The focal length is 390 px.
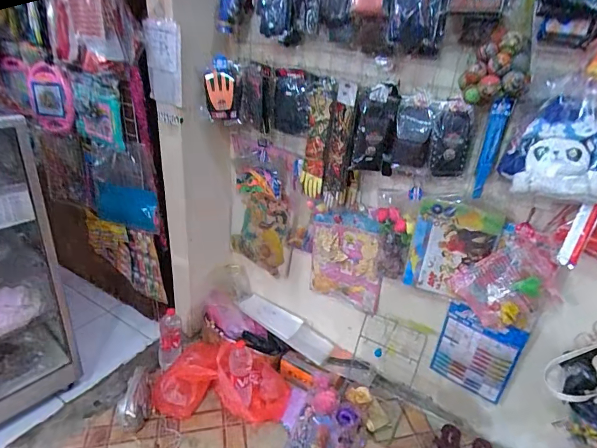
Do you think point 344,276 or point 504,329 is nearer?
point 504,329

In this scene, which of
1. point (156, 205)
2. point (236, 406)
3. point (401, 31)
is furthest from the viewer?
point (156, 205)

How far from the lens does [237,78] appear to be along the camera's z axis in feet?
4.889

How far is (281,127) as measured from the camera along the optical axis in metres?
1.520

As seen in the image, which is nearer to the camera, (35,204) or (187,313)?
(35,204)

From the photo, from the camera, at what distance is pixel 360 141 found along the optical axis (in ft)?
3.915

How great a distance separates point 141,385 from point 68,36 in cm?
137.4

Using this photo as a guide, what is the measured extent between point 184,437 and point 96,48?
1479 mm

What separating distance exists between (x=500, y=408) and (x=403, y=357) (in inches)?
15.70

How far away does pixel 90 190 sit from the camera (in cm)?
194.5

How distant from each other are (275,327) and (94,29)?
146.9cm

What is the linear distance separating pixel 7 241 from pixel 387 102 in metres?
1.342

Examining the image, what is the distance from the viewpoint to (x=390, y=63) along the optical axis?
1.109 m

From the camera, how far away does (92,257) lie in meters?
2.142

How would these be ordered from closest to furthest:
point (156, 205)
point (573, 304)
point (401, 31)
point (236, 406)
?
point (401, 31) < point (573, 304) < point (236, 406) < point (156, 205)

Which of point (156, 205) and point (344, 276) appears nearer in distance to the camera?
point (344, 276)

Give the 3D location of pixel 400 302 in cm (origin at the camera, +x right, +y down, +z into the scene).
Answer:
(37.4, 28.7, 141.9)

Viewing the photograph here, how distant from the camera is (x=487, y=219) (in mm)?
1141

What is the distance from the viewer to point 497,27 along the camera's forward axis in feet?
3.097

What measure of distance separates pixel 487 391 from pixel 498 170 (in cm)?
85.7

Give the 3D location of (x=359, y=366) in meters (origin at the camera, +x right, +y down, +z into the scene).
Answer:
(0.255, 0.594, 1.618)

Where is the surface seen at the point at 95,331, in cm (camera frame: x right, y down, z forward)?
(-104.5, 55.3, 202.4)

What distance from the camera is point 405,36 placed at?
1020 mm
